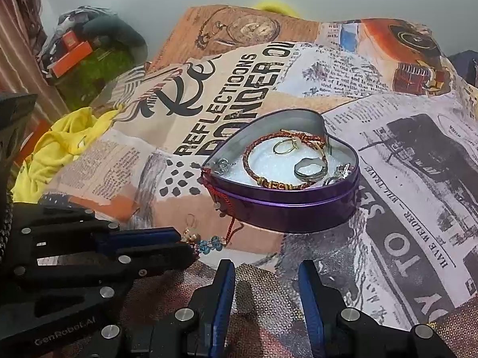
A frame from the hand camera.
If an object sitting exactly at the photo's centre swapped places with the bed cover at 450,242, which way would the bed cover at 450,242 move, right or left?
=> Left.
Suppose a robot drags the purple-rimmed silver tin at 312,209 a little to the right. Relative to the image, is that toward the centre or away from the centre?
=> Away from the centre.
